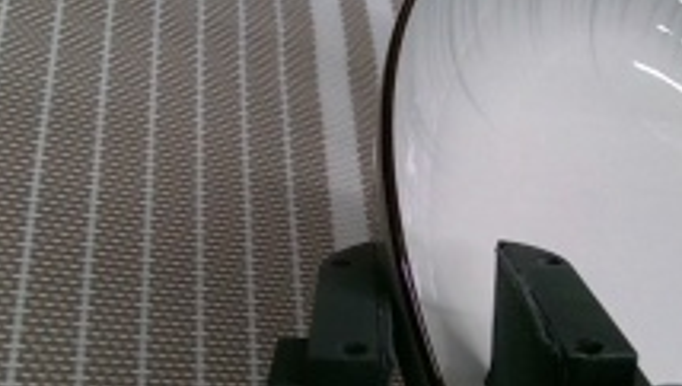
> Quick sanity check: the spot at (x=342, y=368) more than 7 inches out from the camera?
no
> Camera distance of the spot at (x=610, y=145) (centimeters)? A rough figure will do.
roughly 18 centimeters
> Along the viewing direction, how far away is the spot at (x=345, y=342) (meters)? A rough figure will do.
roughly 0.08 meters
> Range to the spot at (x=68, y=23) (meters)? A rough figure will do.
roughly 0.19 meters
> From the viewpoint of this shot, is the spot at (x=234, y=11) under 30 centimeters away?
yes
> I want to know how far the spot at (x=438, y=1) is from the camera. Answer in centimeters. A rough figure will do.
roughly 15 centimeters
